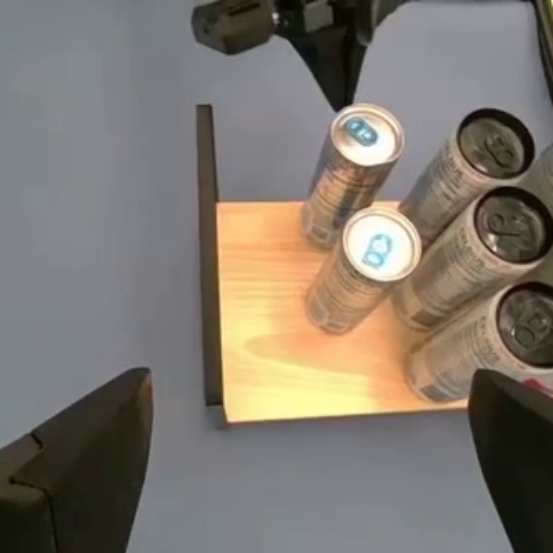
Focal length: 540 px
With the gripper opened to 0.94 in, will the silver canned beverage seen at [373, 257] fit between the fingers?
No
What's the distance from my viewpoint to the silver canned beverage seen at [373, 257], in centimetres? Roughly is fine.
35 cm
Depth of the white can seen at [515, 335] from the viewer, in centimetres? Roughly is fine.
33 cm
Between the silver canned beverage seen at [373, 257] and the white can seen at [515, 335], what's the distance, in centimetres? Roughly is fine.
10 cm
